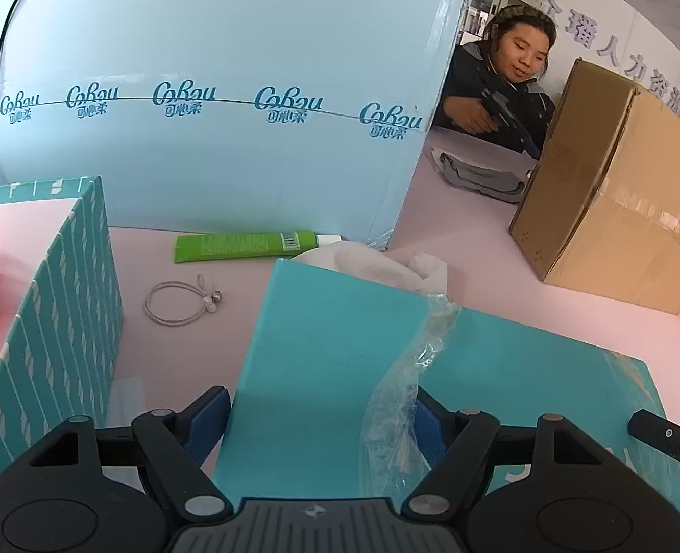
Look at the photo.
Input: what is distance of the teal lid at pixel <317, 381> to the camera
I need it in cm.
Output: 14.7 cm
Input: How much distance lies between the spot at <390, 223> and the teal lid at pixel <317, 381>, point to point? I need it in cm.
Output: 24.7 cm
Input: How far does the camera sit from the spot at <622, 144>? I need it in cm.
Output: 30.7 cm
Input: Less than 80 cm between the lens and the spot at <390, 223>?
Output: yes
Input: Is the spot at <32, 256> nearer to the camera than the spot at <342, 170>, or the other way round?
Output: the spot at <32, 256>
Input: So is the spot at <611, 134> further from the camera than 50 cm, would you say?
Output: no
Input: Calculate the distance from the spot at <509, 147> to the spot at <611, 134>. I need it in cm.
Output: 72.8 cm
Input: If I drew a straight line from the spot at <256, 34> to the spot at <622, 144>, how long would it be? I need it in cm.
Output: 36.9 cm
